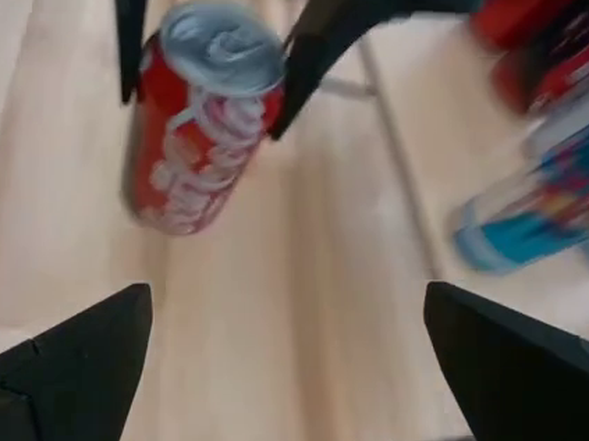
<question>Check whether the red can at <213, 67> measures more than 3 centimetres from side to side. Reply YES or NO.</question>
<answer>YES.</answer>
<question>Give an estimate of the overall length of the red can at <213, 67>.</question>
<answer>~12.1 centimetres.</answer>
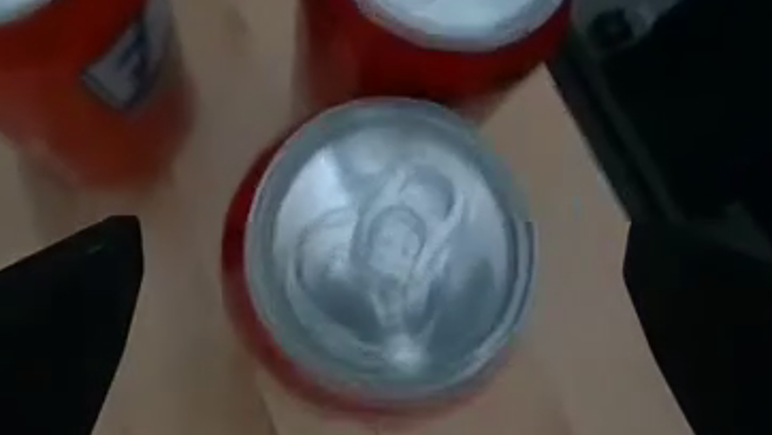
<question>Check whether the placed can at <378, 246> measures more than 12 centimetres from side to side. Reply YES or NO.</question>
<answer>NO.</answer>
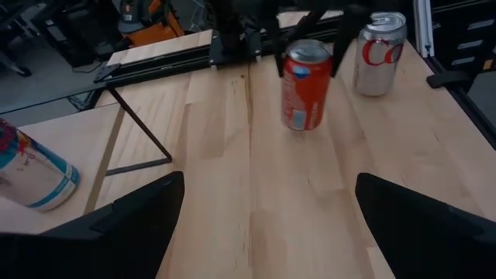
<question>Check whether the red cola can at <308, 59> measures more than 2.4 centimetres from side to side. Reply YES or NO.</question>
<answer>YES.</answer>
